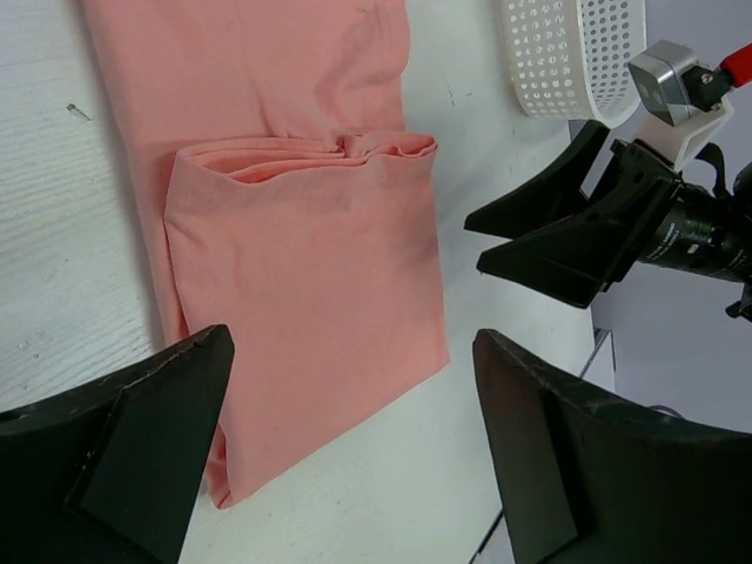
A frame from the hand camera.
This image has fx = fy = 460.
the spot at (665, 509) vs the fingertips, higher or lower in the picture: Lower.
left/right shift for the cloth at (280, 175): Left by 4.2 centimeters.
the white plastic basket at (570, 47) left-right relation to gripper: Right.
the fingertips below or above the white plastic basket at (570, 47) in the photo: Below.
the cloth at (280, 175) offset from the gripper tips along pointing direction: 12.1 centimeters.
